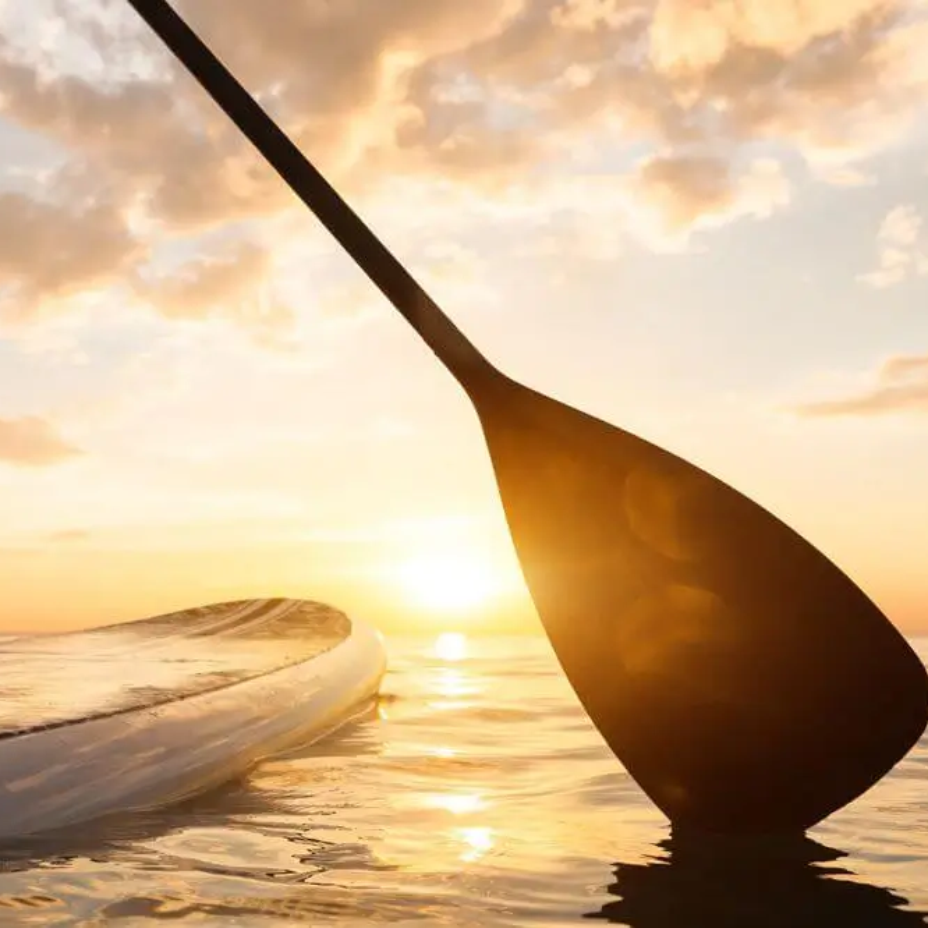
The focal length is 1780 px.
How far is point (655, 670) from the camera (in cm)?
132.3
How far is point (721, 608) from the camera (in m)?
1.298
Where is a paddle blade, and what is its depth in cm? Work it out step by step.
Location: (700, 626)
Endpoints: (475, 392), (860, 793)
Size in the image = √((860 - 475)² + (793 - 392)²) = 556 px
Physical size ≈ 41.0 cm
Depth = focal length · physical size / size in the image = 1780 · 41.0 / 556 = 131.3 cm
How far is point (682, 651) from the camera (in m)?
1.309
